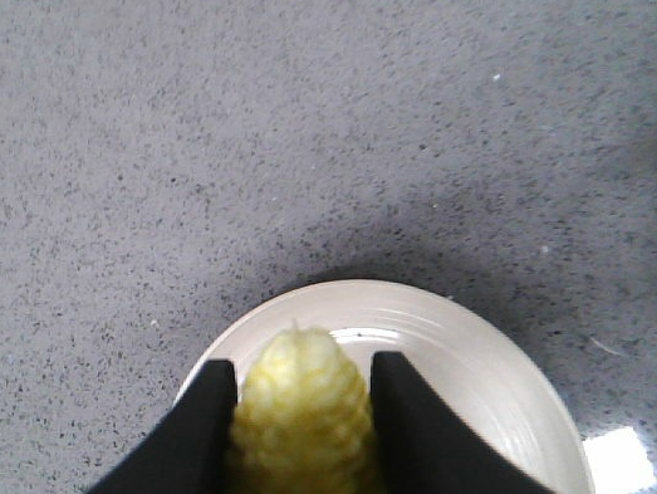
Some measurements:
Taking depth into account, the spot at (447, 340) and the spot at (570, 143) are 116mm apart.
From where the picture was taken, the spot at (496, 265) is about 310mm away.
The spot at (542, 102) and the spot at (261, 244) sit about 161mm from each other.
The actual distance between the spot at (191, 301) and the spot at (14, 337) is close to 110mm.
Measured from the camera, the spot at (542, 102) is 319mm away.
Seen from the camera, the spot at (570, 143) lies at a depth of 313mm.
